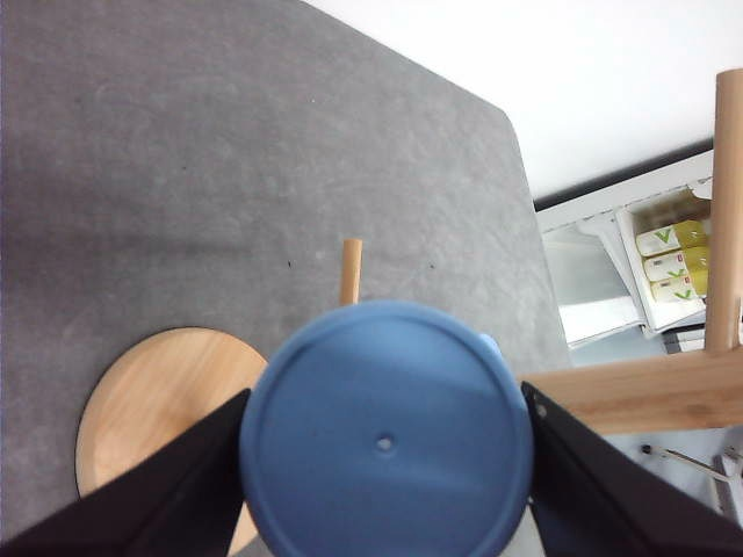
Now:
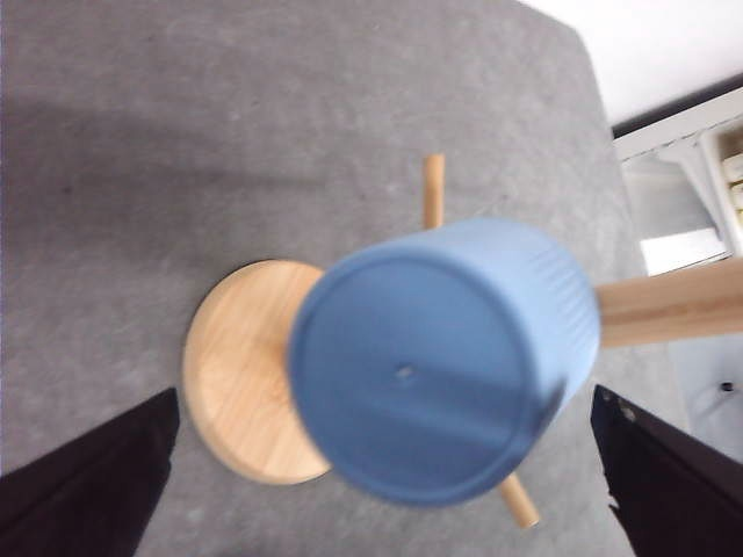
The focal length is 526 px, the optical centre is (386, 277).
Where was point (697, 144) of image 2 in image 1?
[613, 220]
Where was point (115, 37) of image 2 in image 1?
[39, 97]
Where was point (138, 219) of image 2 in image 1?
[43, 284]
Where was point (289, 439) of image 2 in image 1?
hidden
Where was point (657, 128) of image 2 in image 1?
[578, 202]
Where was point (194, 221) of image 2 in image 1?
[105, 286]
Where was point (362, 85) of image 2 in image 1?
[296, 155]
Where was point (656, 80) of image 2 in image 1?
[577, 160]
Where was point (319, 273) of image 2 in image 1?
[237, 342]
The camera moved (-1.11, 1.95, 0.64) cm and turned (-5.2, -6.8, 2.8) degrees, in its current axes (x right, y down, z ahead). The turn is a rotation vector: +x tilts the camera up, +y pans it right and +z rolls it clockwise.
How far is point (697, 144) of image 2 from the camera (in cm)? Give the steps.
In image 1: (613, 220)
Lens distortion: small
Corrected for the turn = (613, 220) rotated by (5.2, 6.8, -2.8) degrees = (691, 152)
Parallax in y = 152 - 144 = 8 px, too small to triangulate
Depth by eye ≈ 144.1 cm
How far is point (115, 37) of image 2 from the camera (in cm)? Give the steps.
In image 1: (39, 97)
Lens distortion: small
Corrected for the turn = (39, 97) rotated by (5.2, 6.8, -2.8) degrees = (104, 72)
Parallax in y = 72 - 37 = 35 px
Pixels from centre = 72 - 277 = -205 px
Depth = (focal length · move down - pixels from centre · move ahead) / parallax = (526 · 1.95 - (-205) · 0.64) / 35 = (1025.7 - (-131.2)) / 35 = 1156.9 / 35 = 33.1 cm
